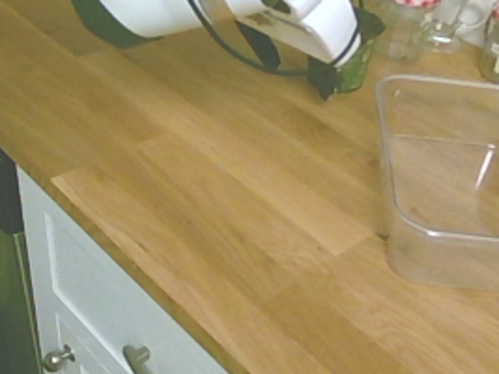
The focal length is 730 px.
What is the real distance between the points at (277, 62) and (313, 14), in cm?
20.4
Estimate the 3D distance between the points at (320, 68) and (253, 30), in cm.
9.7
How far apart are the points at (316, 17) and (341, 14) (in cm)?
2.6
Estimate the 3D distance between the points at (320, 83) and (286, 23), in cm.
9.9
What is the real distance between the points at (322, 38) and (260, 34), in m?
0.16
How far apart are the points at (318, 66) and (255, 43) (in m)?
0.10
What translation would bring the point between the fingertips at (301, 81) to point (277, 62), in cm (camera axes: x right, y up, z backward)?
-2.8, 2.4, -1.6
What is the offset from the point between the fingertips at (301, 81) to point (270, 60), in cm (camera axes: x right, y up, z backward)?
-3.7, 2.5, -0.4
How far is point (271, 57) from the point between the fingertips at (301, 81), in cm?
4.5
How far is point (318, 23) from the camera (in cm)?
67.2
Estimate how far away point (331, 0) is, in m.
0.68
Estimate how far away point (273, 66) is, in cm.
87.2
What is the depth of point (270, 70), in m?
0.87
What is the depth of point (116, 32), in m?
0.61
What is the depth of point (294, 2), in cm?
65.4
